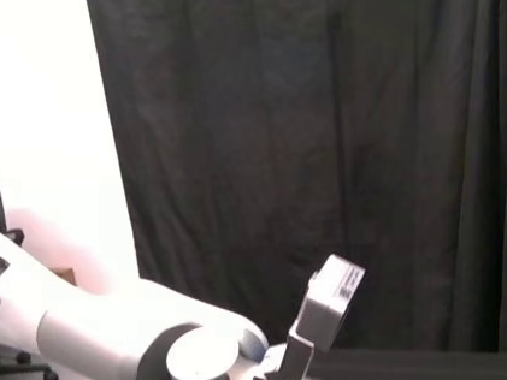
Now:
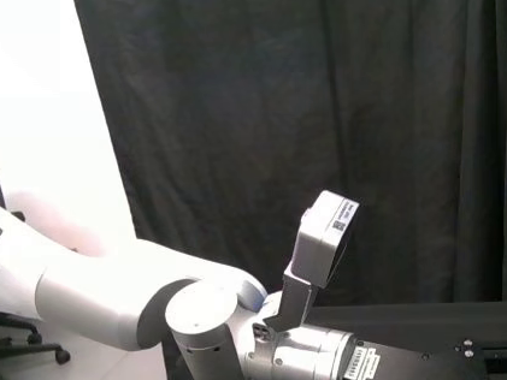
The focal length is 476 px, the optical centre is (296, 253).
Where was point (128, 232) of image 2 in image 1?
[129, 256]
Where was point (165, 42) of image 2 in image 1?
[178, 77]
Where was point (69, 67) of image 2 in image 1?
[80, 92]
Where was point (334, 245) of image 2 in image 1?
[340, 313]
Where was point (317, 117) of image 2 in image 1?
[322, 157]
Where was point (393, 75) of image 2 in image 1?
[398, 121]
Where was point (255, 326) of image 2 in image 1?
[256, 379]
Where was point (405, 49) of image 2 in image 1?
[410, 98]
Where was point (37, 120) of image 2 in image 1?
[45, 141]
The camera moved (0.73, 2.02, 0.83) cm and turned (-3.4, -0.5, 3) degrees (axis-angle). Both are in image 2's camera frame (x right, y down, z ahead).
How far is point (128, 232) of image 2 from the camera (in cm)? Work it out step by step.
Same point in image 1: (129, 256)
Lens distortion: small
Corrected for the turn = (129, 256) rotated by (3.4, 0.5, -3) degrees = (133, 236)
Shift in x = 133 - 128 = 5 px, too small to triangulate
Depth by eye ≈ 222.6 cm
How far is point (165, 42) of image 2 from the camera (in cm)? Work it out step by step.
Same point in image 1: (178, 77)
Lens distortion: small
Corrected for the turn = (178, 77) rotated by (3.4, 0.5, -3) degrees = (170, 51)
Shift in y = 51 - 42 = 9 px, too small to triangulate
Depth by eye ≈ 119.5 cm
